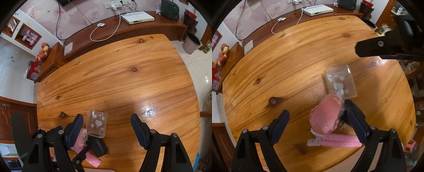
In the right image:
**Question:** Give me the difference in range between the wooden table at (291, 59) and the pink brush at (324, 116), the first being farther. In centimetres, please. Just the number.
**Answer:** 5.2

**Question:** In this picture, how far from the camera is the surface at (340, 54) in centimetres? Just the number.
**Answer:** 17.7

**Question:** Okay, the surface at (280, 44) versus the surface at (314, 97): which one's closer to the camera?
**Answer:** surface at (314, 97)

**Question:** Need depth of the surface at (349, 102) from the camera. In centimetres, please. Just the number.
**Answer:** 13.0

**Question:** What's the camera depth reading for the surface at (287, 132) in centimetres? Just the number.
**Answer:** 13.6

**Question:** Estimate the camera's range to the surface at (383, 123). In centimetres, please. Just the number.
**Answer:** 14.3

